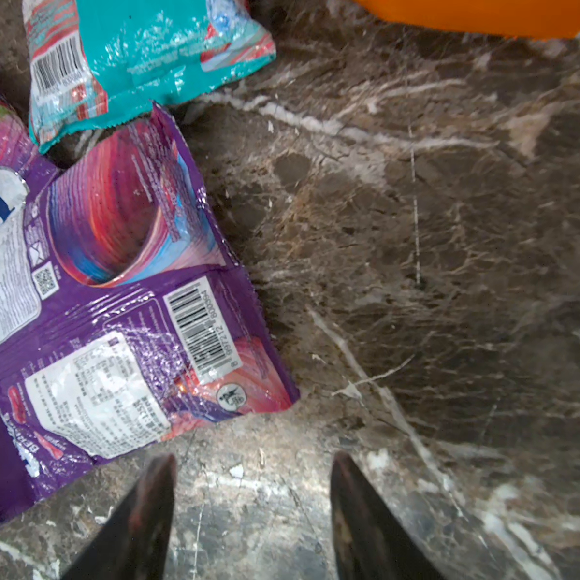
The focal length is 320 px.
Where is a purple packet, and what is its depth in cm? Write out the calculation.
Location: (98, 322)
Edges: (34, 195), (143, 446)
Size in the image = √((143 - 34)² + (446 - 195)²) = 274 px
Actual size ≈ 11.3 cm
Depth = focal length · actual size / size in the image = 320 · 11.3 / 274 = 13.2 cm
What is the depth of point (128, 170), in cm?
13.1
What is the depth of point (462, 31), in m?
0.12
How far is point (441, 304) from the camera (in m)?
0.12
